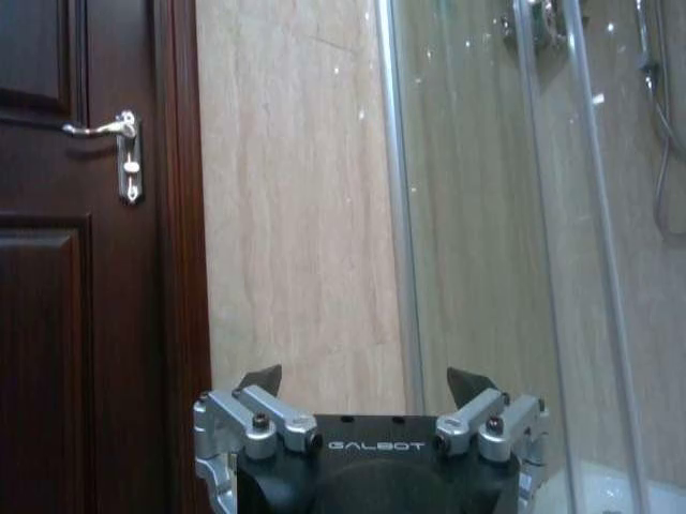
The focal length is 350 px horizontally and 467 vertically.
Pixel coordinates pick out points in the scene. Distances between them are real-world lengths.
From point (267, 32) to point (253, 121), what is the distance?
17.8 cm

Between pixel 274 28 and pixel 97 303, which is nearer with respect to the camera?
pixel 97 303

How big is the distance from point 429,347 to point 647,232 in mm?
905

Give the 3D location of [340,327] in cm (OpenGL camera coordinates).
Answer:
(-1.8, -12.4, -85.6)

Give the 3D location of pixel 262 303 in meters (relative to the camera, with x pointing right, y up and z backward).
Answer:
(-0.187, -0.072, -0.758)

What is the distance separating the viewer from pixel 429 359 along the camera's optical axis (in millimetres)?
905

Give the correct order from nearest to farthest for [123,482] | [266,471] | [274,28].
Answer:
[266,471] < [123,482] < [274,28]

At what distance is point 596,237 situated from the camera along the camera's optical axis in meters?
0.61

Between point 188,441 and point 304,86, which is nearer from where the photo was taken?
point 188,441

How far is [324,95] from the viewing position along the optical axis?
89.8 cm

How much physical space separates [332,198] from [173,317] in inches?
16.51

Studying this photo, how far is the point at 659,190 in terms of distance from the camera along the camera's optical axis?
116.8 centimetres

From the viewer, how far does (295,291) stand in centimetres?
80.2

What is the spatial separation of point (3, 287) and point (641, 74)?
5.937 ft

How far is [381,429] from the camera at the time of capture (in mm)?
133

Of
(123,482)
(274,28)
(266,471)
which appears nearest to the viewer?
(266,471)

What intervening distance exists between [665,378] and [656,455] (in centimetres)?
20.1

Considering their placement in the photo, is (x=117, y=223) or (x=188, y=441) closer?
(x=188, y=441)

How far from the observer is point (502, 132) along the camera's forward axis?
738 millimetres

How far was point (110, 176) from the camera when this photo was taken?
2.351ft

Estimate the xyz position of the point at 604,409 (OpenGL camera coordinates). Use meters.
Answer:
(0.444, -0.195, -0.598)

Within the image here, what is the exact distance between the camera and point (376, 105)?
3.264ft

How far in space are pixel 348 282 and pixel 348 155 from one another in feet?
0.83
